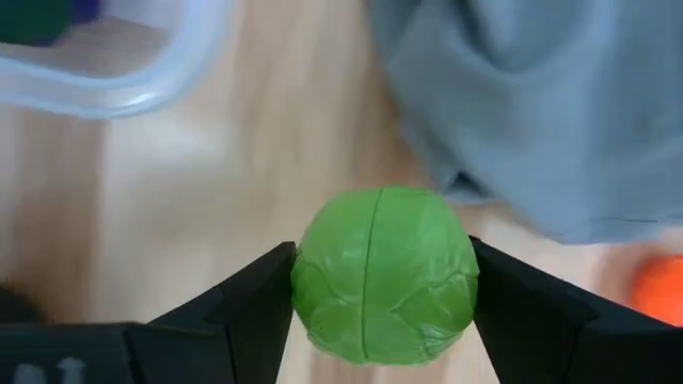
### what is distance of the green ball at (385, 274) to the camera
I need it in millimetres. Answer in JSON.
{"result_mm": 79}

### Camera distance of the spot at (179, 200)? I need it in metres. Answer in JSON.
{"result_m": 0.141}

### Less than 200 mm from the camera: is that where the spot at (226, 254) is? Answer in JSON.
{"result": true}

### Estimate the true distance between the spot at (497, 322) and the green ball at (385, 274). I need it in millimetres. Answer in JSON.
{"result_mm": 31}

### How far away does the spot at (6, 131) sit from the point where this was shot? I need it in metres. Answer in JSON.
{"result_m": 0.123}

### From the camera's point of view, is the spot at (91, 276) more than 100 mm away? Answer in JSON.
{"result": true}

